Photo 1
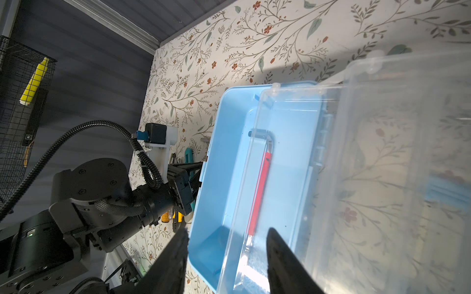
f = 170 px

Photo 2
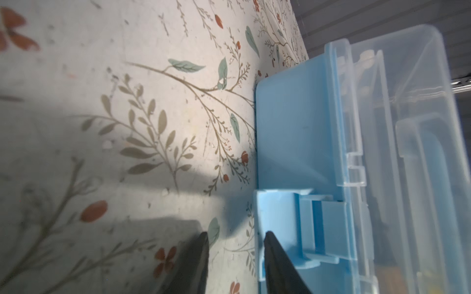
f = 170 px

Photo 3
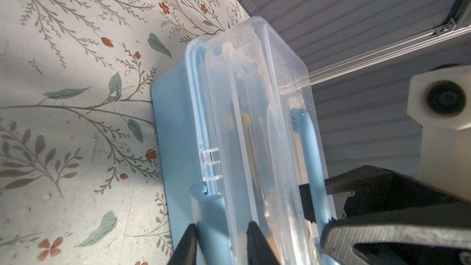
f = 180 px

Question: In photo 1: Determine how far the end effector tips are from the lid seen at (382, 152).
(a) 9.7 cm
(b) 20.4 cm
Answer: b

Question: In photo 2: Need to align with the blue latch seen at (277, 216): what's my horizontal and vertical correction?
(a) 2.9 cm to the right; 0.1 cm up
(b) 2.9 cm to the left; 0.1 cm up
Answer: a

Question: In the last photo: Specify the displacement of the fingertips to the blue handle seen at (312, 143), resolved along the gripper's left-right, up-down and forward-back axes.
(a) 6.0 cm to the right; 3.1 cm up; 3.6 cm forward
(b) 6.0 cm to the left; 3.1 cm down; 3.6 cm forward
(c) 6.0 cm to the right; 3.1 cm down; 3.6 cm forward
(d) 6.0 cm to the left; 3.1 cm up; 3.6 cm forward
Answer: a

